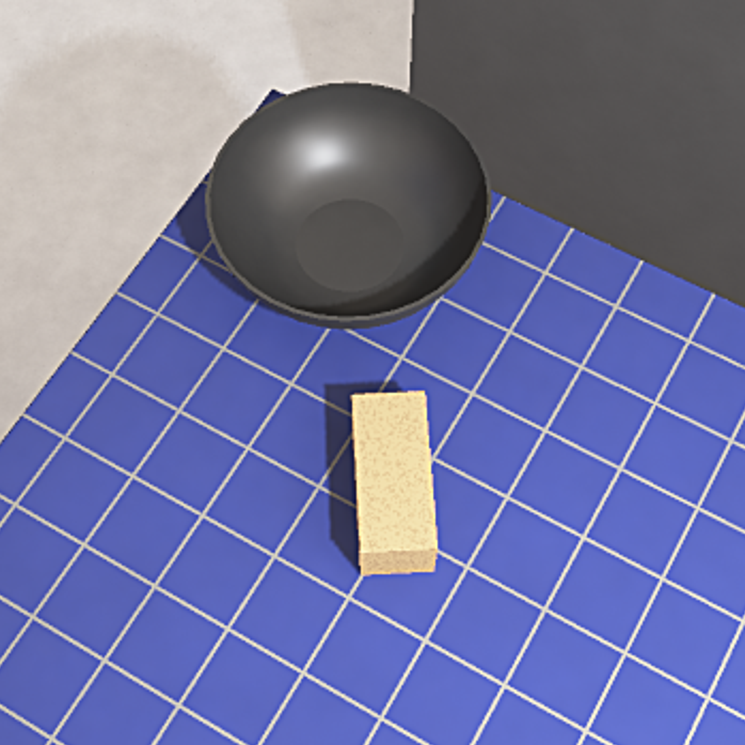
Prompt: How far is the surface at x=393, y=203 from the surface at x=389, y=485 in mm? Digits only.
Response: 247

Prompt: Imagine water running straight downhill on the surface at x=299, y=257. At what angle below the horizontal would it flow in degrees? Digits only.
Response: 4

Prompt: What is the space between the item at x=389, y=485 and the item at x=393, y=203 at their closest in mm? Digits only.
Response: 48

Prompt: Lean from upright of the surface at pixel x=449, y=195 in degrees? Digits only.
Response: 42

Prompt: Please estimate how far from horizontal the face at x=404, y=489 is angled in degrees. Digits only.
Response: 0

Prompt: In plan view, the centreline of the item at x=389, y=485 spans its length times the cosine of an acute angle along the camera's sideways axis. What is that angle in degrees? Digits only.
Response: 87

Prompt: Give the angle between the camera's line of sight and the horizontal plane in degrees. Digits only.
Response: 63

